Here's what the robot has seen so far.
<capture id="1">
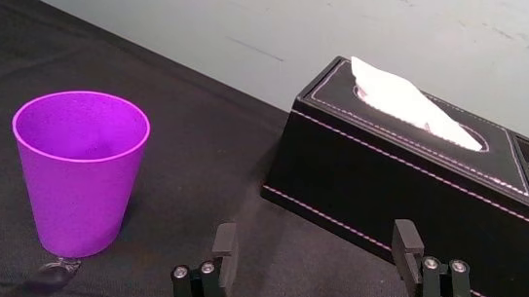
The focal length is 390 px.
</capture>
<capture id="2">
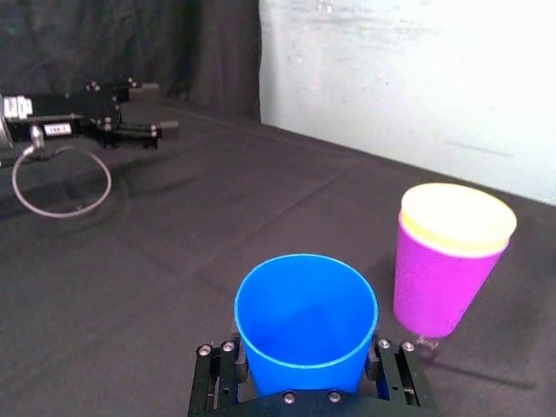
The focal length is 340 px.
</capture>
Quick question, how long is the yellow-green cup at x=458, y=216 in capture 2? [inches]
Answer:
~4.1 inches
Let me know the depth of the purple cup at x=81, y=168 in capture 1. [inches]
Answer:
~7.0 inches
